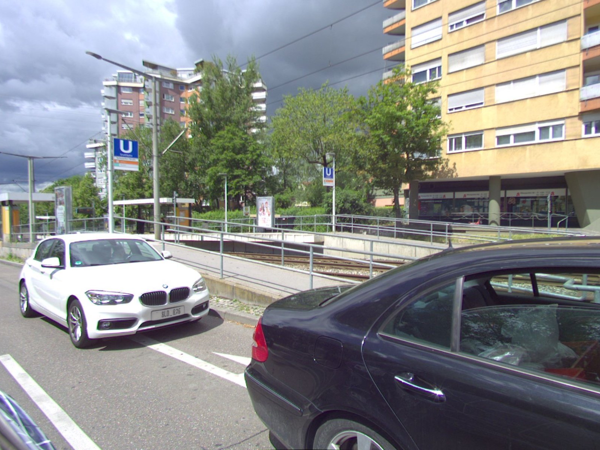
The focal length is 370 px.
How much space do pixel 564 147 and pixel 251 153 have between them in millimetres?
37311

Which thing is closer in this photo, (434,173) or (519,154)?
(519,154)

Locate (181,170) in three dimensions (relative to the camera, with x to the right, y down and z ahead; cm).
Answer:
(-1670, -754, 5321)

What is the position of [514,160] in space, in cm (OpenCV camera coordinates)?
(1349, -395, 2322)

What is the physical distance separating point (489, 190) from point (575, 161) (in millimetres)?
7039

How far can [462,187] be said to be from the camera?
2924 centimetres

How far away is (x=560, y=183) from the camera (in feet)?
81.3

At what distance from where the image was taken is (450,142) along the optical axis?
2709 centimetres

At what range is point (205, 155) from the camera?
65.0m

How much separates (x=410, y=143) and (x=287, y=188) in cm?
4540

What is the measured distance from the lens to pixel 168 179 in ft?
177

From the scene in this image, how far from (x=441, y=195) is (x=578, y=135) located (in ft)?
34.6

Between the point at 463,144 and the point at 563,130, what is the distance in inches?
230

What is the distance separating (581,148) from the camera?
2068cm

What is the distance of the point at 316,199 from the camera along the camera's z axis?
2104 inches

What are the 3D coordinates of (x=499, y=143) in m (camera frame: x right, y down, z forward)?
(13.07, -5.21, 24.20)

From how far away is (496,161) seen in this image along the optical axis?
944 inches

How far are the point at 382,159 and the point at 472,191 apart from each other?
8.41m

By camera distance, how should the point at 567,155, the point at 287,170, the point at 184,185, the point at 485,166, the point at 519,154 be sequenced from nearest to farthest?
the point at 567,155, the point at 519,154, the point at 485,166, the point at 184,185, the point at 287,170

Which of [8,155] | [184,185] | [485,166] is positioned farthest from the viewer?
[184,185]

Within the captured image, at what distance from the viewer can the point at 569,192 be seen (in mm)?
24490

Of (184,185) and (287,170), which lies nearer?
(184,185)

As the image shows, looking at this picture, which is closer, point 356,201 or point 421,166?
point 421,166
